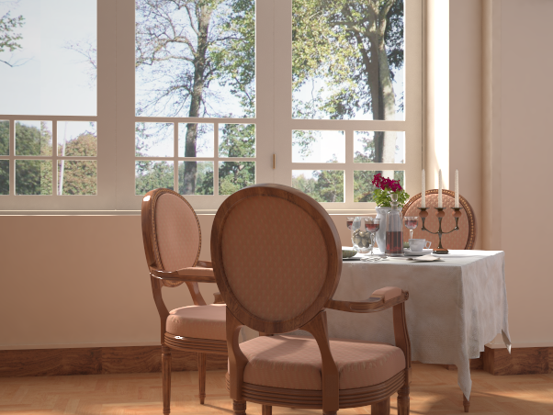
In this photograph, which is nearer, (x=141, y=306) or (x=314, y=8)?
(x=141, y=306)

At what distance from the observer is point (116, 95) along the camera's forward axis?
4.26m

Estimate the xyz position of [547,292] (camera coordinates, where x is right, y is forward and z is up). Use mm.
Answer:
(1371, 4104, -429)

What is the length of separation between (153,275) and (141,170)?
121 centimetres

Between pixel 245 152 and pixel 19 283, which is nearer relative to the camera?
pixel 19 283

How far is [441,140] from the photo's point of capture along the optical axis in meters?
4.28

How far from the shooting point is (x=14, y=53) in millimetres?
4187

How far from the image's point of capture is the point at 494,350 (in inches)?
160

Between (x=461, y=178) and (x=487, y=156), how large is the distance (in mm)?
171

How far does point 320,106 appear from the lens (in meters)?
4.43

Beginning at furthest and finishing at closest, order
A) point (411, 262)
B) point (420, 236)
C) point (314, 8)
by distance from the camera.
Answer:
point (314, 8) → point (420, 236) → point (411, 262)

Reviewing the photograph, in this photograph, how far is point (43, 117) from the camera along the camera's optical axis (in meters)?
4.21

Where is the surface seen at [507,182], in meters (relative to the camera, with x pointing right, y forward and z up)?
(1.16, 4.06, 0.13)

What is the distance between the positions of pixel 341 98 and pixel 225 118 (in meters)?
0.65

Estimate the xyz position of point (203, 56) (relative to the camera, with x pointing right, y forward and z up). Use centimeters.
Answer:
(-39, 433, 81)

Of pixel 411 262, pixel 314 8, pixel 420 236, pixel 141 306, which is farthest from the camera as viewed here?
pixel 314 8

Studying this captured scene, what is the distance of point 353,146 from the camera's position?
4.45 meters

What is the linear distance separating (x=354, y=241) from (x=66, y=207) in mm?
1848

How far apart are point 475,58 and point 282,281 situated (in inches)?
94.5

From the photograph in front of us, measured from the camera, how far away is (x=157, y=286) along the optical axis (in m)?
3.28

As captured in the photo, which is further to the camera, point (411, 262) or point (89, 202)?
point (89, 202)

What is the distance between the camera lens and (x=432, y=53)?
4.41 metres

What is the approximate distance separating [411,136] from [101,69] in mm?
1714
